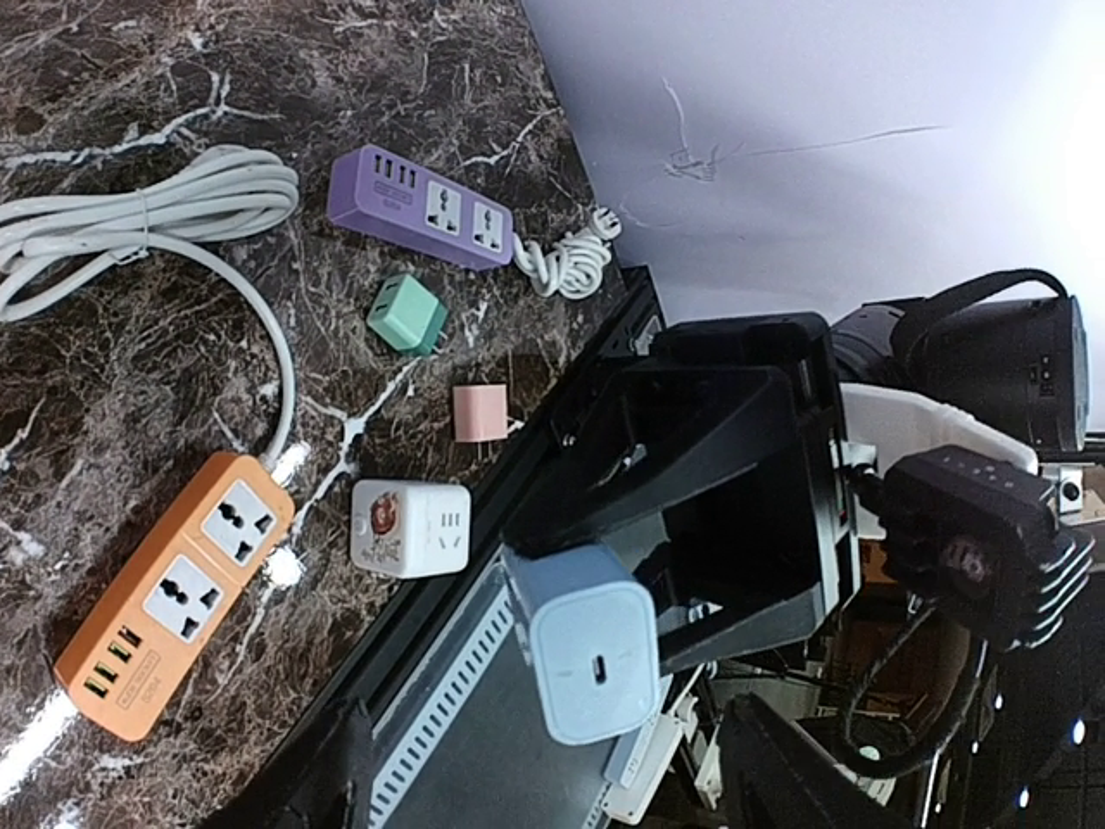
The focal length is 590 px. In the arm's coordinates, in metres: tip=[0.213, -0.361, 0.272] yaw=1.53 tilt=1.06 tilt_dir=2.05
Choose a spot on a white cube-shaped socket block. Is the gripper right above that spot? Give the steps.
White cube-shaped socket block: pixel (411, 525)
Where the gripper would land: (111, 543)
Error right in the picture ≈ 0.159 m
Error up in the picture ≈ -0.001 m
Picture right, in the arm's axes = (cos(yaw), sin(yaw)) = (cos(1.53), sin(1.53)) = (0.041, 0.999)
Picture up, in the arm's axes = (-sin(yaw), cos(yaw)) = (-0.999, 0.041)
Move = error right * picture right + error up * picture up = 0.159 * (0.041, 0.999) + (-0.001) * (-0.999, 0.041) = (0.008, 0.159) m
Goal = tip + move = (0.213, -0.361) + (0.008, 0.159) = (0.221, -0.202) m
Distance to move = sqrt(0.008^2 + 0.159^2) = 0.159 m
Lined up (within 0.02 m)? 0.159 >= 0.02, so no
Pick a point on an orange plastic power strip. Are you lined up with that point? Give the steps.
Orange plastic power strip: pixel (151, 622)
Where the gripper would land: (111, 543)
Error right in the picture ≈ 0.008 m
Error up in the picture ≈ -0.035 m
Picture right, in the arm's axes = (cos(yaw), sin(yaw)) = (cos(1.53), sin(1.53)) = (0.041, 0.999)
Picture up, in the arm's axes = (-sin(yaw), cos(yaw)) = (-0.999, 0.041)
Move = error right * picture right + error up * picture up = 0.008 * (0.041, 0.999) + (-0.035) * (-0.999, 0.041) = (0.035, 0.007) m
Goal = tip + move = (0.213, -0.361) + (0.035, 0.007) = (0.248, -0.354) m
Distance to move = sqrt(0.035^2 + 0.007^2) = 0.036 m
Lined up (within 0.02 m)? 0.036 >= 0.02, so no
